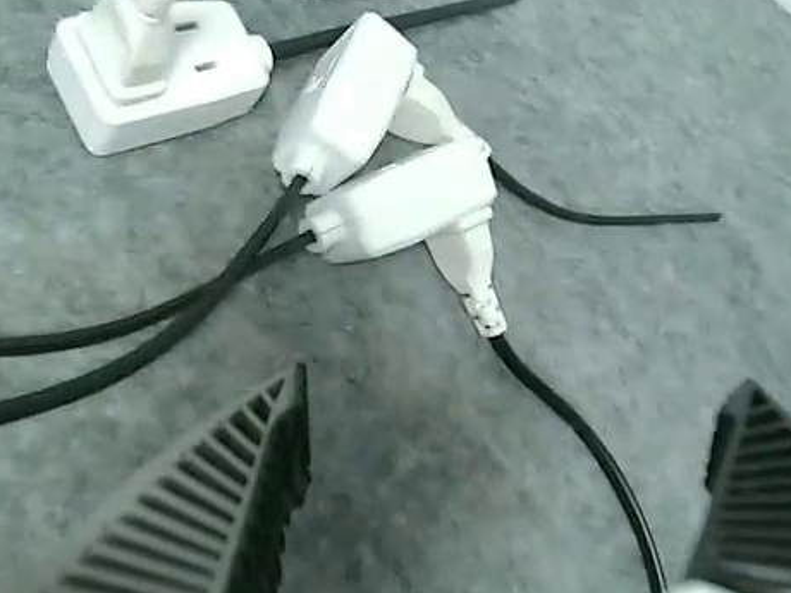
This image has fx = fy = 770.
Width across the cabled plug at <148, 67>, please. Roughly is fine. Answer: roughly 0.05 metres
Work out how far the white socket block at <217, 73> is from the camera's viewpoint. Roughly is fine. Answer: roughly 0.20 metres
From this vantage point, how far off is the cabled plug at <148, 67>? Roughly is fine. Answer: roughly 0.18 metres
